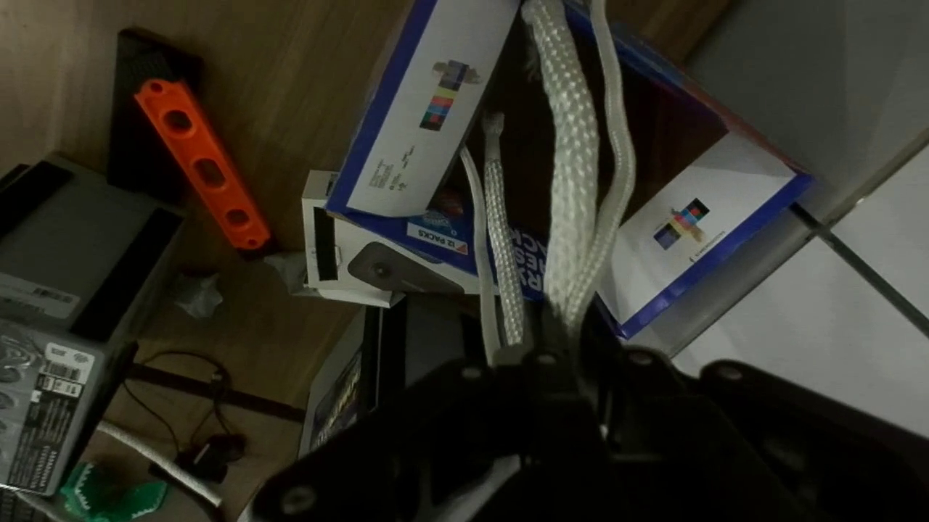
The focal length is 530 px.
State whether the orange bar lies to the right or left of the box at [411, 133] as seen in the image.
Answer:
Left.
Does the orange bar measure wider than 3 centimetres?
Answer:
Yes.
i need to know: does the orange bar go farther from the camera or closer to the camera when it's moved to the box at [411, 133]?
Answer:
Closer.
